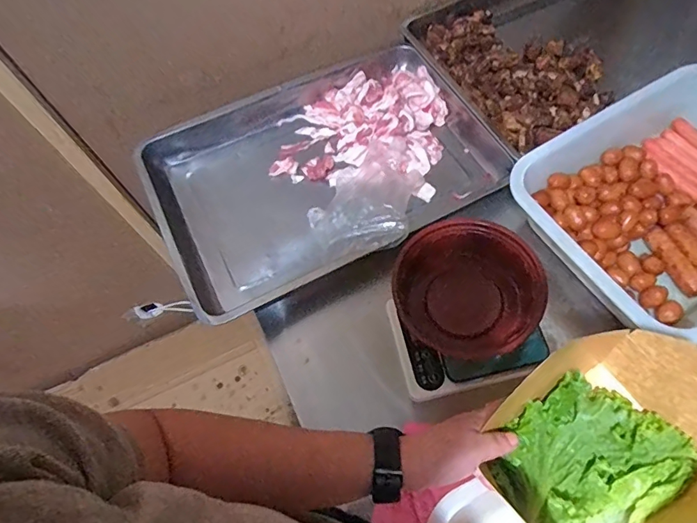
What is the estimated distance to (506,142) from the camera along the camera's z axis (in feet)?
2.32

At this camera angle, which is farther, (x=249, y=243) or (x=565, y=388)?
(x=249, y=243)

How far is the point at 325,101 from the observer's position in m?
0.79

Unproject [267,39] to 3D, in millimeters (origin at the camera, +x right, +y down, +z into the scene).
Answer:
(-137, -381, 825)

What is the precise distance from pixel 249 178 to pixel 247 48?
250 millimetres

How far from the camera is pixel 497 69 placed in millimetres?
765

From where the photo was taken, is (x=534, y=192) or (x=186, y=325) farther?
(x=186, y=325)

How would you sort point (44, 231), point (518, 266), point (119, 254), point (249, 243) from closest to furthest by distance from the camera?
point (518, 266), point (249, 243), point (44, 231), point (119, 254)

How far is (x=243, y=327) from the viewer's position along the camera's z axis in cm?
140.6

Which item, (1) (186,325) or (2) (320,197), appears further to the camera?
(1) (186,325)

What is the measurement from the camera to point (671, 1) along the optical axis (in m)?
0.88

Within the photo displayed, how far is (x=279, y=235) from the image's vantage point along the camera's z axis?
700mm

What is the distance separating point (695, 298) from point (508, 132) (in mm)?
343

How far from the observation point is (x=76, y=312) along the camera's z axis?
1.18 meters

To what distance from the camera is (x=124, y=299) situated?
120.8cm

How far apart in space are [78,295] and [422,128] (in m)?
0.91

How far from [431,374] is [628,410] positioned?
0.21 metres

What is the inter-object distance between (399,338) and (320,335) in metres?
0.14

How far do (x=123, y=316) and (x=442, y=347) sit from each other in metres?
0.97

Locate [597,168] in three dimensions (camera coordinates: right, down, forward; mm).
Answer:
(357, -133, 655)

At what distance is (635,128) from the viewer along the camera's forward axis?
0.66m

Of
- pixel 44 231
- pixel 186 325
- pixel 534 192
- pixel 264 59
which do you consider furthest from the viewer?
pixel 186 325

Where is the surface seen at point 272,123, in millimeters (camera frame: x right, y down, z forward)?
(-124, -227, 782)
